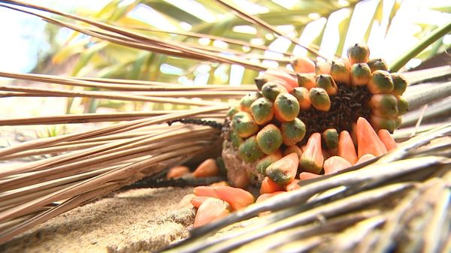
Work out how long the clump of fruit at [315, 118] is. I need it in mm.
~98 millimeters
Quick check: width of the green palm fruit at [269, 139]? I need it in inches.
~0.6 inches
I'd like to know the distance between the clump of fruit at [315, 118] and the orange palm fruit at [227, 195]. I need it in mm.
~59 millimeters
